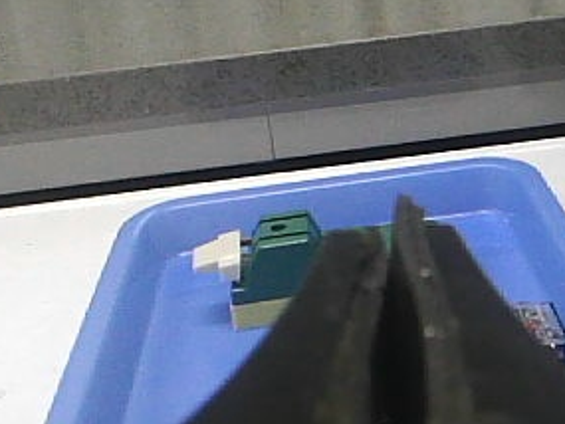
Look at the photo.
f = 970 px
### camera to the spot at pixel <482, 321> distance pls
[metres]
0.090 m

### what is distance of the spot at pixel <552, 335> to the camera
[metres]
0.451 m

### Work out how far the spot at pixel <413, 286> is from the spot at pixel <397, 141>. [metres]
0.655 m

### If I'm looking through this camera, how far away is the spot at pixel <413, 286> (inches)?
3.9 in

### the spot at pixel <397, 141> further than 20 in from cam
yes

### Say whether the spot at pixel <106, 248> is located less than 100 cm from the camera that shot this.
yes

